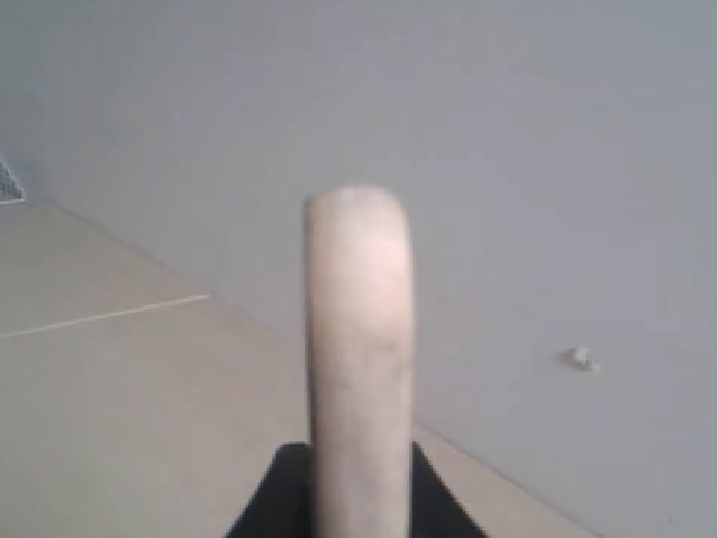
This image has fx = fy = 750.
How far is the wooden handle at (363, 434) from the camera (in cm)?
7.7
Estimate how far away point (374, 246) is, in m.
0.076
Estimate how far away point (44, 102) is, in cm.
129.4
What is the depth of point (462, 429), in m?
0.635
